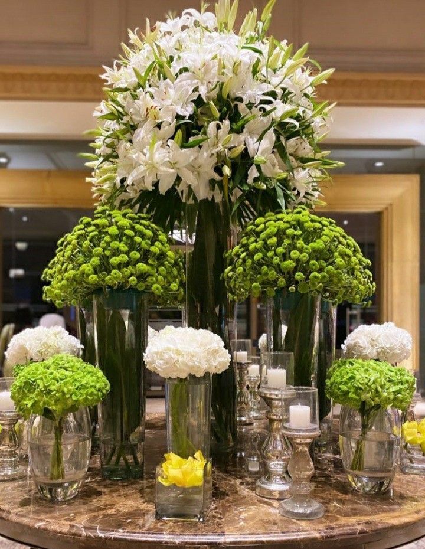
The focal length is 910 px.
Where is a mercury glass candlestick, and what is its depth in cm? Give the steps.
Location: (275, 436)
Opposite edges: (273, 499), (278, 352)
Size in pixels = √((278 − 273)² + (499 − 352)²) = 147 px
Actual size ≈ 31.3 cm
Depth = focal length × actual size ÷ size in pixels = 910 × 31.3 ÷ 147 = 193.8 cm
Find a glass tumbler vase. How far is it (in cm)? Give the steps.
Location: (59, 454)
Opposite edges: (54, 500), (64, 416)
Size in pixels = √((64 − 54)² + (500 − 416)²) = 85 px
Actual size ≈ 17.2 cm
Depth = focal length × actual size ÷ size in pixels = 910 × 17.2 ÷ 85 = 184.1 cm
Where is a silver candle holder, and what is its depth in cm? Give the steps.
Location: (300, 453)
Opposite edges: (300, 519), (301, 387)
Size in pixels = √((301 − 300)² + (519 − 387)²) = 132 px
Actual size ≈ 26.3 cm
Depth = focal length × actual size ÷ size in pixels = 910 × 26.3 ÷ 132 = 181.3 cm
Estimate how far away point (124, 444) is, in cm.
201.1
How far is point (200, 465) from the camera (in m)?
1.78
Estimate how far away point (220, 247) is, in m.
2.23
